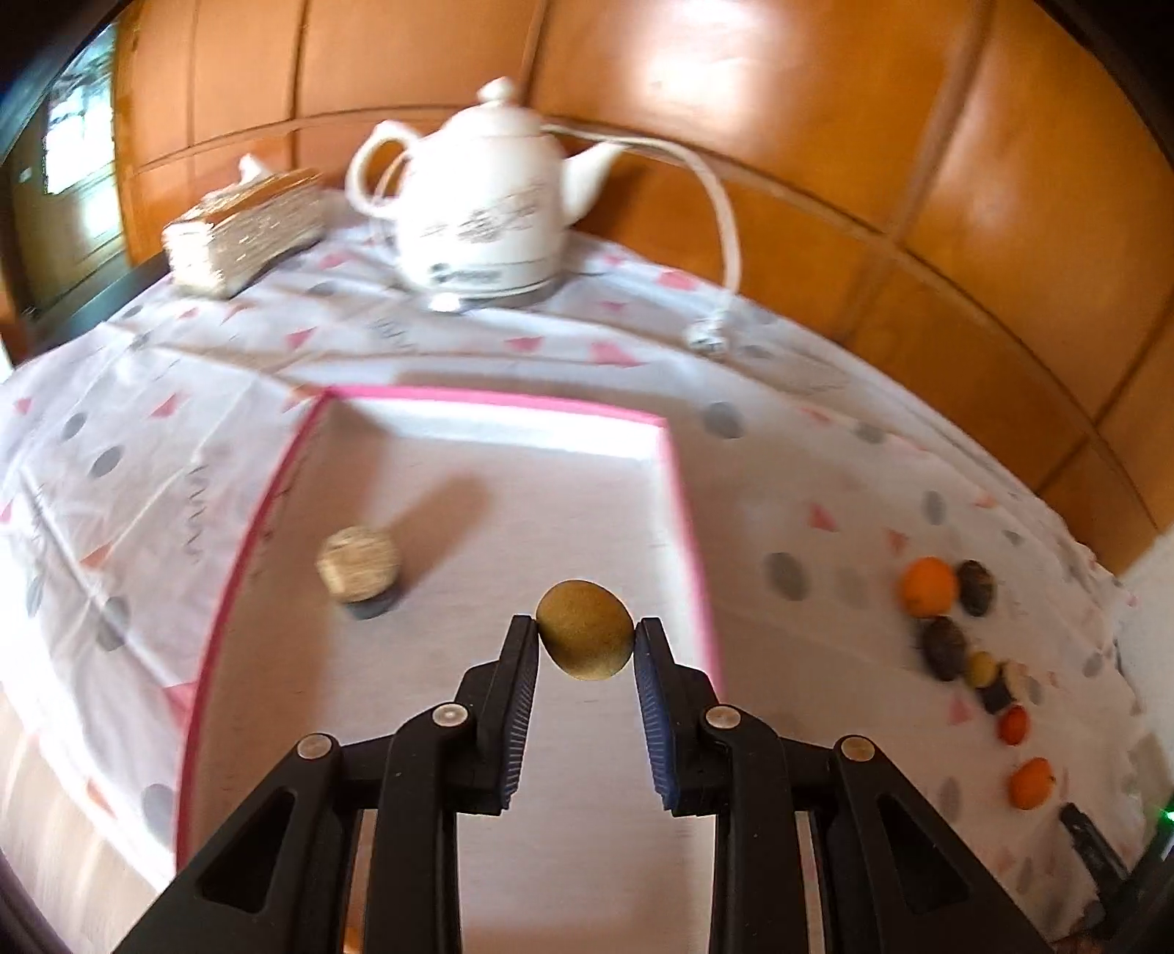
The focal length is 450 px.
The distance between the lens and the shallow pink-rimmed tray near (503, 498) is 21.6 centimeters.
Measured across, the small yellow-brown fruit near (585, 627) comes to 2.3 centimeters.
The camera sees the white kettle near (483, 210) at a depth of 26.5 centimeters.
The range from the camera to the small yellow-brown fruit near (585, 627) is 10.8 centimeters.
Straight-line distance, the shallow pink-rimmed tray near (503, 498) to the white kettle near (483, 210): 21.7 centimeters.
